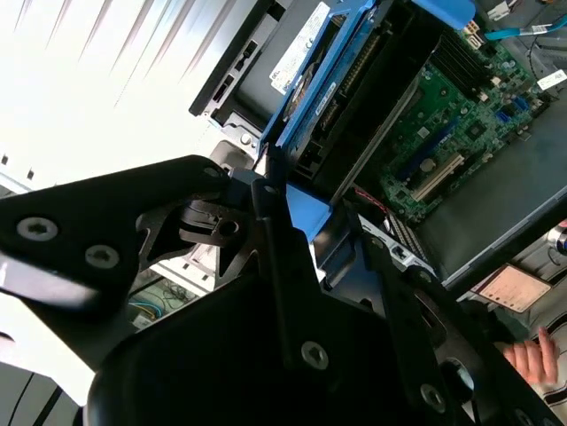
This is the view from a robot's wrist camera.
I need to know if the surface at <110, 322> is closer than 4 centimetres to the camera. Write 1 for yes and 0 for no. 0
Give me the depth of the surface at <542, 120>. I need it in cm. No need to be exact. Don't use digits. Forty-five centimetres
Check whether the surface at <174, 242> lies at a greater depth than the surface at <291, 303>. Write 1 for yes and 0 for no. 1
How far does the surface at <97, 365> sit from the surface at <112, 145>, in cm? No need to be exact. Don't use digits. Fifty-one centimetres
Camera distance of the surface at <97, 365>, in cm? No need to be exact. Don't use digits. Six centimetres
